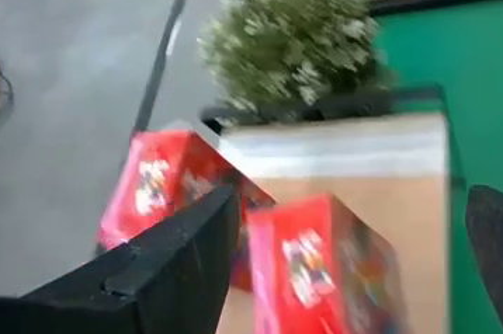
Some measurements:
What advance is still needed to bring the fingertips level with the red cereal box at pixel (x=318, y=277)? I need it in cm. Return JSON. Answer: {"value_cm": 6.5}
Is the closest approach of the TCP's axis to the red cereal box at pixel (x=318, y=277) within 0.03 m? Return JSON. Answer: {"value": false}
